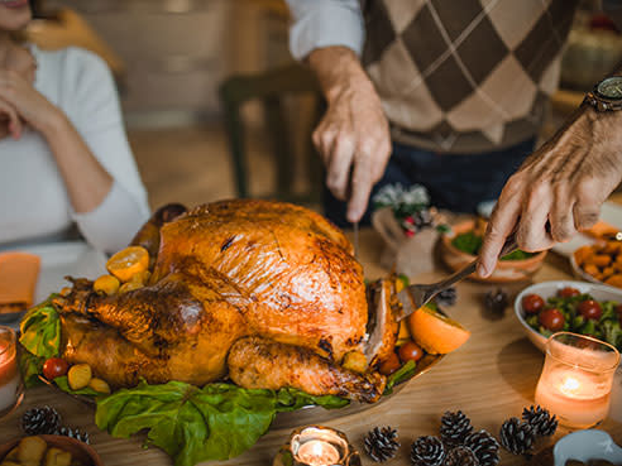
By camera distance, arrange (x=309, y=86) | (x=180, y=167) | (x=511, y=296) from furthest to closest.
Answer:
1. (x=180, y=167)
2. (x=309, y=86)
3. (x=511, y=296)

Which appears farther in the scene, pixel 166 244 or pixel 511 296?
pixel 511 296

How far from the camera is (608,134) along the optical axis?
85 cm

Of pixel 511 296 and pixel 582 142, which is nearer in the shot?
pixel 582 142

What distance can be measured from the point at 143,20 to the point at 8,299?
5.41 m

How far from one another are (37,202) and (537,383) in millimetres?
1351

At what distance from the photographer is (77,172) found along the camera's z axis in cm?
144

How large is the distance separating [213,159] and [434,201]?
12.3 feet

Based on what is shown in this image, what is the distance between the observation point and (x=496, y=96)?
1.55 metres

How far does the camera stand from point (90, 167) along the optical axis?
4.79ft

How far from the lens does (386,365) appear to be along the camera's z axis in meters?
0.94

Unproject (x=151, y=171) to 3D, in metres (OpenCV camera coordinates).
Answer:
(-1.47, -0.57, 4.93)

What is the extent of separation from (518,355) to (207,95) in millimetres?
5782

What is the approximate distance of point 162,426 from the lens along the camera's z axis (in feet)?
2.49

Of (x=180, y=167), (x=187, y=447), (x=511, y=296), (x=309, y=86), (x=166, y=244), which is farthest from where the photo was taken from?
(x=180, y=167)

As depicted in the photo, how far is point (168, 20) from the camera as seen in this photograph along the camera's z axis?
229 inches

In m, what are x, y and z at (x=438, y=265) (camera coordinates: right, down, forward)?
(0.31, 0.08, 1.37)

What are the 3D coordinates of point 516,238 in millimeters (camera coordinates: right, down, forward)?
(310, 8, 838)

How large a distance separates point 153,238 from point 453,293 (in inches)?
26.0

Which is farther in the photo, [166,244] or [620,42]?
[620,42]

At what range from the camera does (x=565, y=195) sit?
2.56ft

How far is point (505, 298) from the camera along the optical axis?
3.88ft

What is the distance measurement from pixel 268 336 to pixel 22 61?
1.20 m
